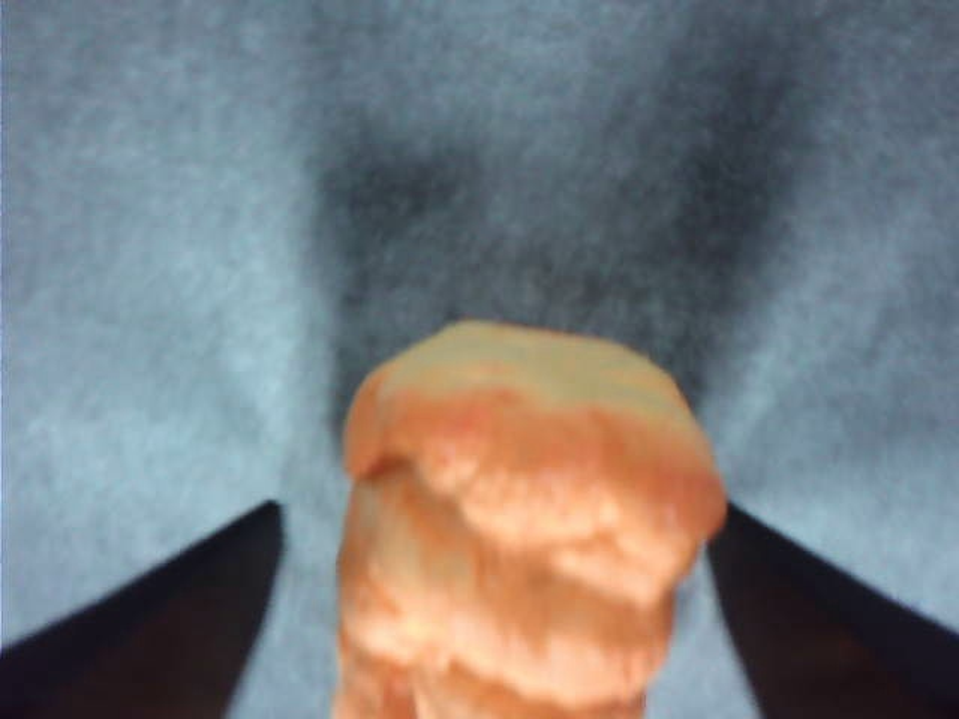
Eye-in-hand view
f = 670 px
**Question:** Determine the left-right offset of the bread @ x=537, y=498 from the fingertips. (Unit: centimetres)
**Answer:** Right 0.5 centimeters

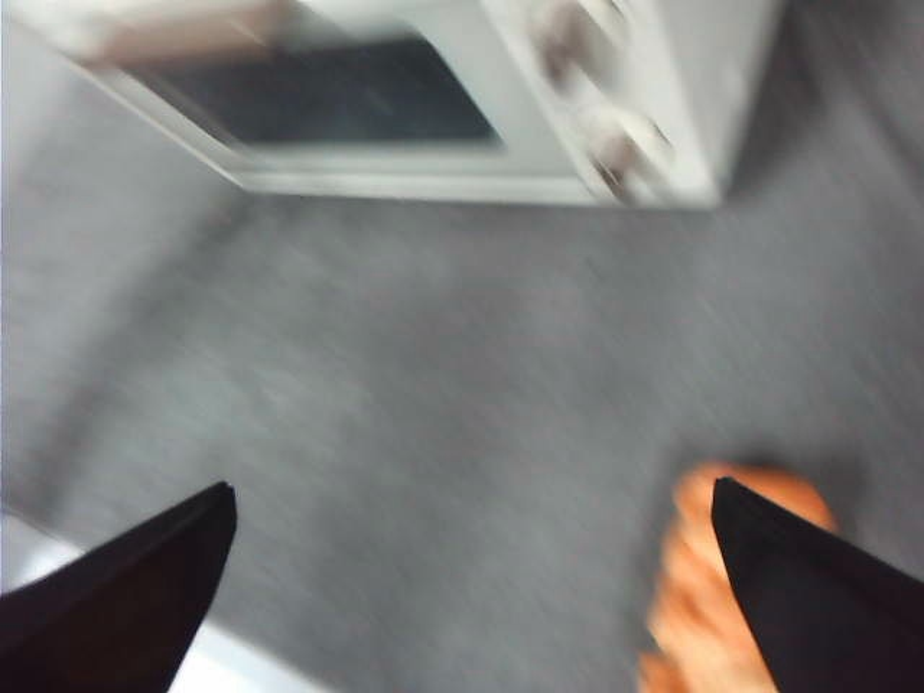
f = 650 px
**Question:** Determine the left-right offset of the golden-orange bread @ x=661, y=670 from the fingertips.
1) left 7.5 centimeters
2) right 7.5 centimeters
**Answer:** 2

